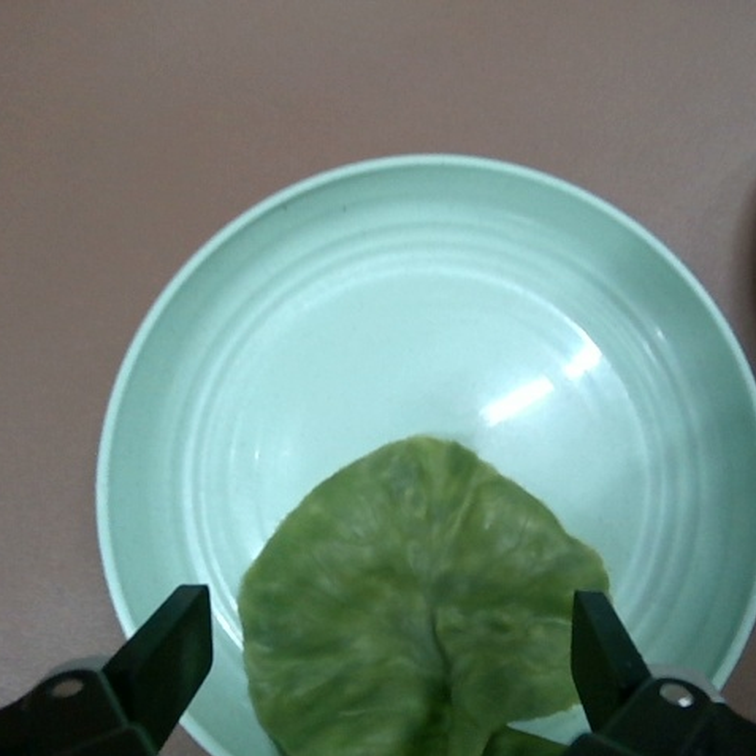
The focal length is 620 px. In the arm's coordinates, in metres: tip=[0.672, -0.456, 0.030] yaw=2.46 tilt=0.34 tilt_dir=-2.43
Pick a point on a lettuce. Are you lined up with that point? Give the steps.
Lettuce: at (419, 609)
Spot straight below the gripper: (393, 610)
Offset right in the image ≈ 0.008 m
Offset up in the image ≈ 0.001 m
Image right, in the arm's axes = (cos(yaw), sin(yaw)) = (cos(2.46), sin(2.46)) = (-0.777, 0.630)
Image up, in the arm's axes = (-sin(yaw), cos(yaw)) = (-0.630, -0.777)
Move = offset right · image right + offset up · image up = 0.008 · (-0.777, 0.630) + 0.001 · (-0.630, -0.777) = (-0.007, 0.004) m
Goal = tip + move = (0.672, -0.456) + (-0.007, 0.004) = (0.665, -0.452) m
Length of the move = √((-0.007)² + 0.004²) = 0.008 m
Lined up (within 0.02 m)? 0.008 < 0.02, so yes
